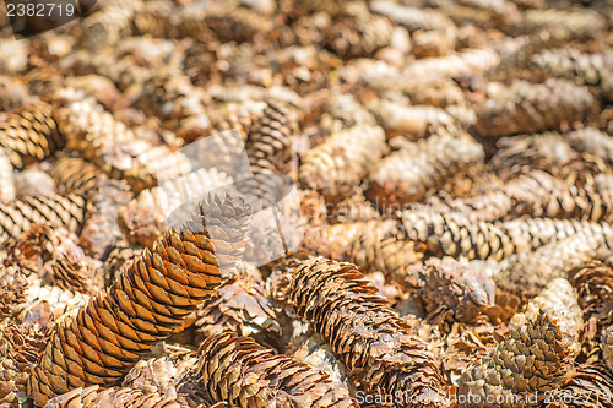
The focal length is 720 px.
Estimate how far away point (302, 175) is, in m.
0.371
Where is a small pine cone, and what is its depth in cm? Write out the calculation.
Position in the image: (144, 303)
Opposite edges: (33, 398), (249, 210)
Size in the image = sqrt((249 - 33)^2 + (398 - 210)^2) = 286 px
True size ≈ 11.5 cm
Depth = focal length * true size / size in the image = 720 * 11.5 / 286 = 29.0 cm
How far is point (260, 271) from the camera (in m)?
0.339
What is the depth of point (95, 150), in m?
0.380
